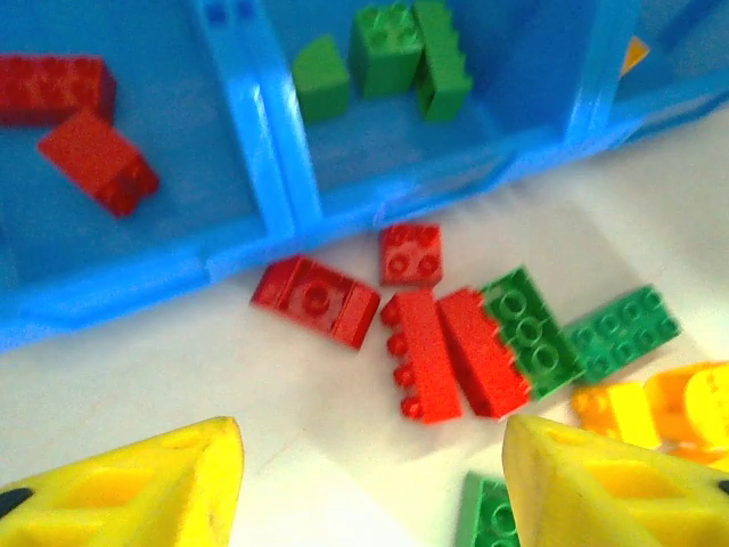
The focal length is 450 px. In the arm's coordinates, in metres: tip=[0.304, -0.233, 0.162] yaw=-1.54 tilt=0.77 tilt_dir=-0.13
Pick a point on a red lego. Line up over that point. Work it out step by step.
Red lego: at (84, 145)
Going straight down, the gripper lands at: (332, 425)
Offset right in the picture ~ -0.125 m
Offset up in the picture ~ 0.132 m
Picture right, in the arm's axes = (cos(yaw), sin(yaw)) = (cos(-1.54), sin(-1.54)) = (0.031, -1.000)
Picture up, in the arm's axes = (-sin(yaw), cos(yaw)) = (1.000, 0.031)
Move = offset right * picture right + offset up * picture up = -0.125 * (0.031, -1.000) + 0.132 * (1.000, 0.031) = (0.128, 0.129) m
Target = tip + move = (0.304, -0.233) + (0.128, 0.129) = (0.432, -0.104) m
Distance to move = sqrt(0.128**2 + 0.129**2) = 0.182 m
Already lined up (within 0.02 m)? 0.182 >= 0.02, so no
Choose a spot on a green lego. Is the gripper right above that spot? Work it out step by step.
Green lego: at (631, 325)
Going straight down, the gripper lands at: (332, 425)
Offset right in the picture ~ 0.160 m
Offset up in the picture ~ 0.049 m
Picture right, in the arm's axes = (cos(yaw), sin(yaw)) = (cos(-1.54), sin(-1.54)) = (0.031, -1.000)
Picture up, in the arm's axes = (-sin(yaw), cos(yaw)) = (1.000, 0.031)
Move = offset right * picture right + offset up * picture up = 0.160 * (0.031, -1.000) + 0.049 * (1.000, 0.031) = (0.054, -0.158) m
Target = tip + move = (0.304, -0.233) + (0.054, -0.158) = (0.358, -0.391) m
Distance to move = sqrt(0.054**2 + (-0.158)**2) = 0.167 m
Lined up (within 0.02 m)? 0.167 >= 0.02, so no
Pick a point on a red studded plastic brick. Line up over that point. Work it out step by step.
Red studded plastic brick: at (322, 299)
Going straight down, the gripper lands at: (332, 425)
Offset right in the picture ~ -0.007 m
Offset up in the picture ~ 0.061 m
Picture right, in the arm's axes = (cos(yaw), sin(yaw)) = (cos(-1.54), sin(-1.54)) = (0.031, -1.000)
Picture up, in the arm's axes = (-sin(yaw), cos(yaw)) = (1.000, 0.031)
Move = offset right * picture right + offset up * picture up = -0.007 * (0.031, -1.000) + 0.061 * (1.000, 0.031) = (0.061, 0.009) m
Target = tip + move = (0.304, -0.233) + (0.061, 0.009) = (0.365, -0.224) m
Distance to move = sqrt(0.061**2 + 0.009**2) = 0.062 m
Already lined up (within 0.02 m)? 0.062 >= 0.02, so no
